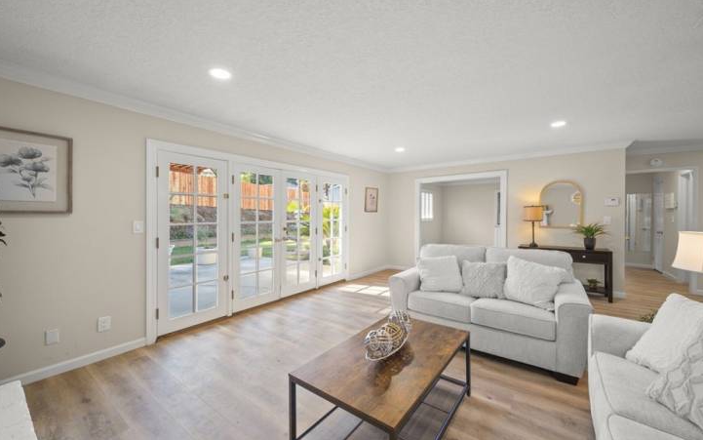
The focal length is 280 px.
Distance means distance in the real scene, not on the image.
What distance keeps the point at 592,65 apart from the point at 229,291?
402 centimetres

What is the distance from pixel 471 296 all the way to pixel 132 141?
3.56 m

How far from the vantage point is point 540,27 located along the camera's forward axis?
1594mm

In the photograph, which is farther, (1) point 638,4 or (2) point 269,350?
(2) point 269,350

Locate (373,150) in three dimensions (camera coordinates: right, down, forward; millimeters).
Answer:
(376, -1145, 4678)

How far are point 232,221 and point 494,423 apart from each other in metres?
3.15

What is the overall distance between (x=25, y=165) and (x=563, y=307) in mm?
4175

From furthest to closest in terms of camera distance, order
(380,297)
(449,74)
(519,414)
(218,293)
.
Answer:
1. (380,297)
2. (218,293)
3. (449,74)
4. (519,414)

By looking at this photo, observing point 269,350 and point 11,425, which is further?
point 269,350

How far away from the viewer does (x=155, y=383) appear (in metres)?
2.14

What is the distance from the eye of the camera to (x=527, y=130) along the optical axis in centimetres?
350

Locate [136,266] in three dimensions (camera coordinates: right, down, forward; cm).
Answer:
(-205, 45, 273)

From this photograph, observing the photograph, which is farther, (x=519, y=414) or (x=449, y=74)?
(x=449, y=74)

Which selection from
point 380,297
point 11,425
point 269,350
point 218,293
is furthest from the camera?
point 380,297

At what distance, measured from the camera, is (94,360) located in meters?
2.45

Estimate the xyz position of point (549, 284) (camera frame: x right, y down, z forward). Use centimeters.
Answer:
(171, 56, 244)

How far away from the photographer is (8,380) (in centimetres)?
208

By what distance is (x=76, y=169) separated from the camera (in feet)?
7.78

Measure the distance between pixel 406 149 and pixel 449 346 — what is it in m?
3.42

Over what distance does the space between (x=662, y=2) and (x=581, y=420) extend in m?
2.33

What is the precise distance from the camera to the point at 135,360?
249cm

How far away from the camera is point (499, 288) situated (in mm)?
2682

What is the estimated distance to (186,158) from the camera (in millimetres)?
3072
